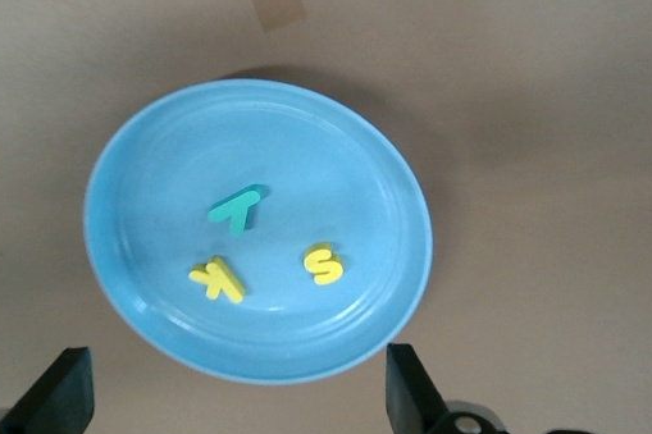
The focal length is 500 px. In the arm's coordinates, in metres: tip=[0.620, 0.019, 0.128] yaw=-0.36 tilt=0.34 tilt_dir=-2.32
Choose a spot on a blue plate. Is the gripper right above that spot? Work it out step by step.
Blue plate: pixel (372, 150)
Going straight down, the gripper lands at: (285, 183)
Gap right in the picture ≈ 0.048 m
Gap up in the picture ≈ 0.026 m
Picture right, in the arm's axes = (cos(yaw), sin(yaw)) = (cos(-0.36), sin(-0.36)) = (0.936, -0.352)
Picture up, in the arm's axes = (-sin(yaw), cos(yaw)) = (0.352, 0.936)
Move = gap right × picture right + gap up × picture up = 0.048 × (0.936, -0.352) + 0.026 × (0.352, 0.936) = (0.054, 0.007) m
Target = tip + move = (0.620, 0.019) + (0.054, 0.007) = (0.674, 0.026) m
Length of the move = √(0.054² + 0.007²) = 0.054 m
Lined up (within 0.02 m)? 0.054 ≥ 0.02, so no
